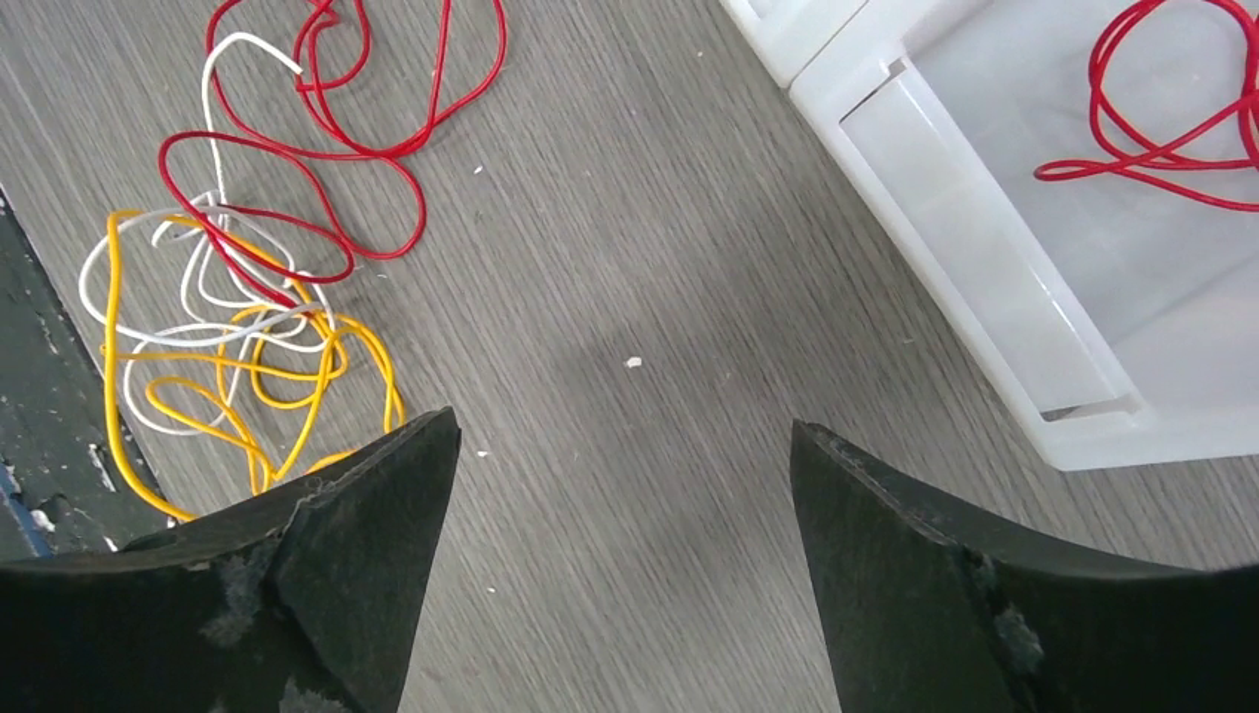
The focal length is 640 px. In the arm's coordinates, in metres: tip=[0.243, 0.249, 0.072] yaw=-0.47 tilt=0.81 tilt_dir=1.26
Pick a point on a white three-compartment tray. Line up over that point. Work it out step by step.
White three-compartment tray: at (1090, 275)
Where the gripper would land: (653, 395)
Gap right in the picture ≈ 0.125 m
Gap up in the picture ≈ 0.040 m
Picture right, in the arm's axes = (cos(yaw), sin(yaw)) = (cos(-0.47), sin(-0.47)) = (0.892, -0.453)
Picture up, in the arm's axes = (-sin(yaw), cos(yaw)) = (0.453, 0.892)
Move = gap right · picture right + gap up · picture up = 0.125 · (0.892, -0.453) + 0.040 · (0.453, 0.892) = (0.130, -0.021) m
Goal = tip + move = (0.243, 0.249) + (0.130, -0.021) = (0.373, 0.228) m
Distance to move = √(0.130² + (-0.021)²) = 0.132 m
Lined up before the move (within 0.02 m)? 0.132 ≥ 0.02, so no
